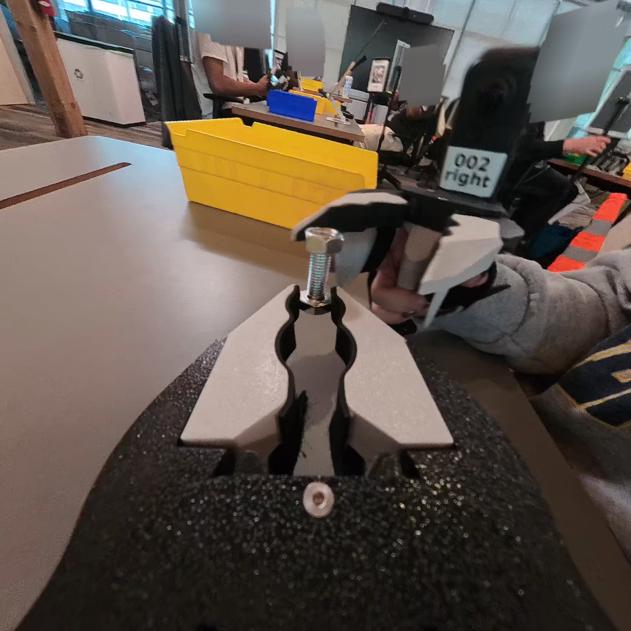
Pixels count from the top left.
the point at x=305, y=341 ↔ the point at x=246, y=164 distance (m) = 0.275
3D dist the point at x=136, y=300 to the point at x=59, y=458 (m) = 0.138
depth to the point at x=40, y=64 (m) = 2.321
the point at x=246, y=164 camera depth (m) = 0.364
direct distance the point at x=40, y=64–the point at x=485, y=382 (m) = 4.004
distance from camera to the point at x=136, y=300 (m) = 0.243
